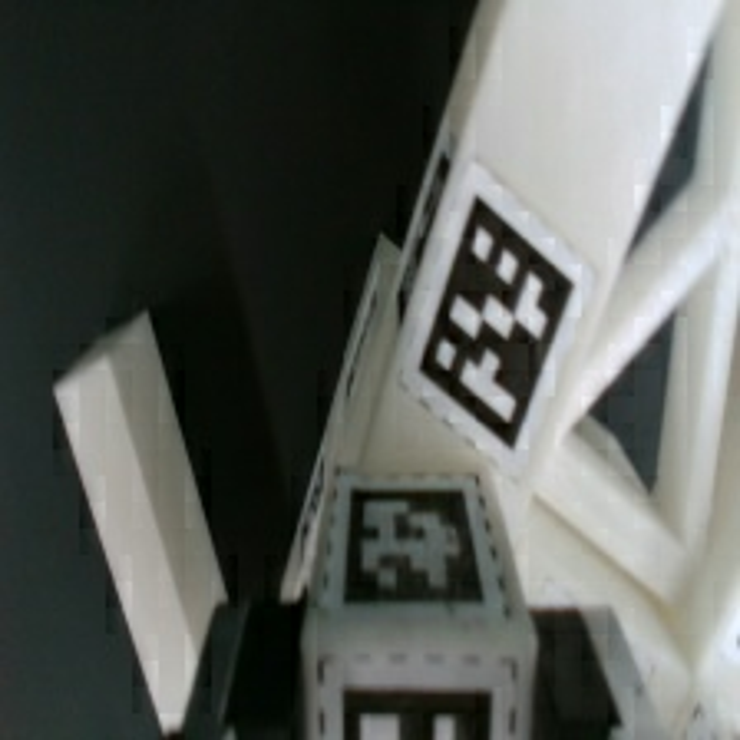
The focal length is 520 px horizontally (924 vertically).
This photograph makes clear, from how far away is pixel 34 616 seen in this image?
230 millimetres

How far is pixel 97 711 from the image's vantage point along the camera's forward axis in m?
0.238

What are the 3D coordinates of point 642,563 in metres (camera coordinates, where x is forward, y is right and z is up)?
(0.112, 0.057, -0.024)

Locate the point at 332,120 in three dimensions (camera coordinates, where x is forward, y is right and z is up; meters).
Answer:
(0.190, -0.016, 0.050)

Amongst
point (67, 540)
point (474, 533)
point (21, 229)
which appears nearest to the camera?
point (474, 533)

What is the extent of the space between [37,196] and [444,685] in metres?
0.199

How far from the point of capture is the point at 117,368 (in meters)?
0.182

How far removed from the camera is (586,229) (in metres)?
0.093

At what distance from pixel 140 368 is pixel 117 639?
8.1 centimetres

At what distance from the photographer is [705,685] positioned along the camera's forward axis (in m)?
0.115

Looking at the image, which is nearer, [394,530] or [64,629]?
[394,530]

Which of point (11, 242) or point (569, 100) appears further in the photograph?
point (11, 242)

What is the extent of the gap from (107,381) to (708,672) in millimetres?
179

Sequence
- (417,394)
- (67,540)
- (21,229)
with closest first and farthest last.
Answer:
1. (417,394)
2. (21,229)
3. (67,540)

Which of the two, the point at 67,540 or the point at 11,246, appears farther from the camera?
the point at 67,540

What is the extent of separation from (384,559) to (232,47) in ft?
0.484

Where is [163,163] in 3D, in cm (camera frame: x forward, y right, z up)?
(19.4, -7.9, 4.2)

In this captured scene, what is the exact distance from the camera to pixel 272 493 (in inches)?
8.56

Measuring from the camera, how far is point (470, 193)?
94mm

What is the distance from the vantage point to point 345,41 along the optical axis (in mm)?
185

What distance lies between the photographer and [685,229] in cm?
10.7

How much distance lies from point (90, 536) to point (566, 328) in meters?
0.206

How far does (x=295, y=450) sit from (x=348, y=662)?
15.3 cm
